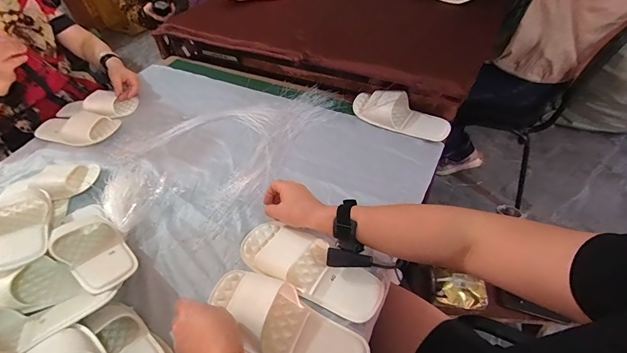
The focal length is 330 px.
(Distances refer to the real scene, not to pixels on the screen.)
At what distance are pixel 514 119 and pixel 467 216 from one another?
0.980m

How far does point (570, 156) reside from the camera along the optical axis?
1565 mm

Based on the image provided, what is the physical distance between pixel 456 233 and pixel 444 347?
0.274 m

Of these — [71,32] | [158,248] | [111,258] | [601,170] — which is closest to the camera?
[111,258]

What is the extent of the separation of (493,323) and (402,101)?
20.10 inches

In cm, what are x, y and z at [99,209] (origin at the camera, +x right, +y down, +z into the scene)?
(-44.3, 6.7, 67.2)

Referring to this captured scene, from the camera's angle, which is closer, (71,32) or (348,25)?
(71,32)

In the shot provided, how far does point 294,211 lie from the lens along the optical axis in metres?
0.525

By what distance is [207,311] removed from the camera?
0.421 metres

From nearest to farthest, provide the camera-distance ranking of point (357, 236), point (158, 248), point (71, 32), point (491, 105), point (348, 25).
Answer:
point (357, 236) < point (158, 248) < point (71, 32) < point (491, 105) < point (348, 25)

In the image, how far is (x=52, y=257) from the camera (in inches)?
21.18

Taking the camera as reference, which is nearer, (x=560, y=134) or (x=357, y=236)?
(x=357, y=236)

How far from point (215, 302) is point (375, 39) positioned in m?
1.264

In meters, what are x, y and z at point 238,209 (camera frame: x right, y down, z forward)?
(-0.150, 0.066, 0.655)

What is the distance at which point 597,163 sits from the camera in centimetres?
153.1

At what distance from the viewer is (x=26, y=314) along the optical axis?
486 millimetres

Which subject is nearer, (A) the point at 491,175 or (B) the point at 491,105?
(B) the point at 491,105

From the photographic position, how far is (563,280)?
1.026 feet

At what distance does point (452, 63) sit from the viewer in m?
1.457

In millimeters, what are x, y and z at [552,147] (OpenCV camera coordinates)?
(1169, -144, 1594)

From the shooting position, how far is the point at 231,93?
0.936m

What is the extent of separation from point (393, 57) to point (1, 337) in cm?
150.1

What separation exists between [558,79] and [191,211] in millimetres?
1150
